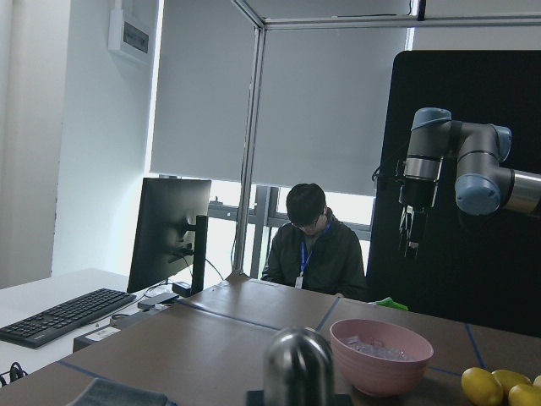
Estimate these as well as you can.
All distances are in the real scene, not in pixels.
Input: The point at (195, 192) is how far from the point at (83, 328)? A rough figure will do.
Output: About 2 feet.
Input: Distance from the point at (161, 237) to the point at (1, 160)? A rough figure will do.
Output: Looks like 6 feet.
Input: In this image, is the point at (46, 105) over 20 feet away from the camera? True or false?
Output: false
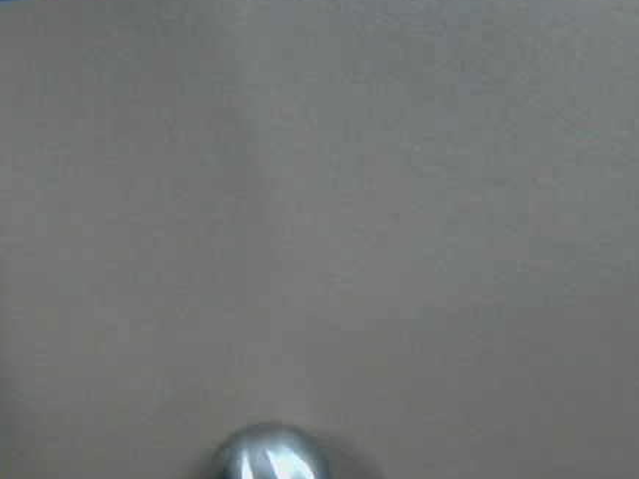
Input: In this image, is the point at (87, 24) over 0.3 feet away from the camera? True or false?
Output: true
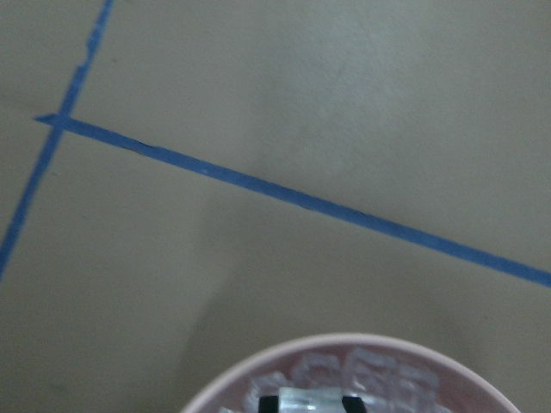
Input: In this image, is the point at (450, 223) over 0.42 feet away from the camera? True or false?
Output: true
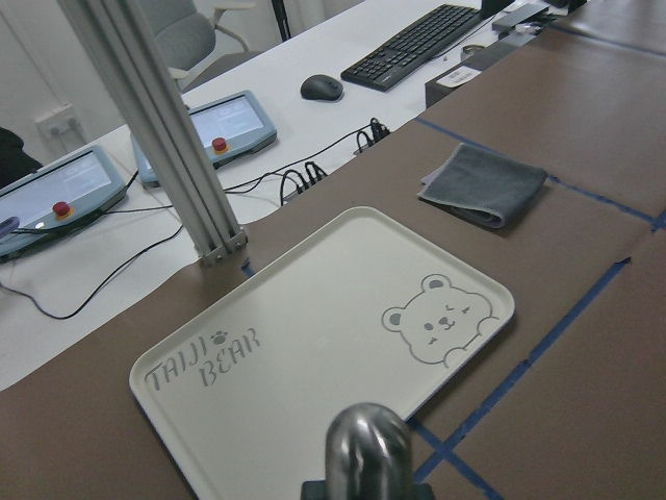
Input: In this image, is the point at (615, 294) over 1 foot away from the camera? True or false?
Output: true
